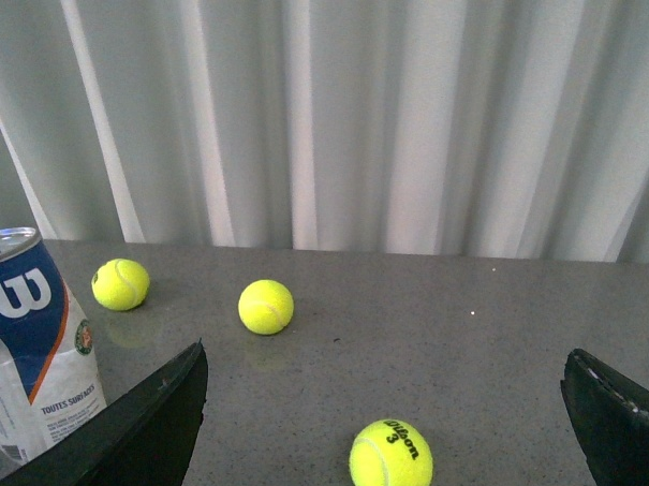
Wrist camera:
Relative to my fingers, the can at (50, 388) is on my left.
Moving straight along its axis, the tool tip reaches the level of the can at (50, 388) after 5.3 in.
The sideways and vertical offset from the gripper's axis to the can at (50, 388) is 8.4 in left and 6.1 in down.
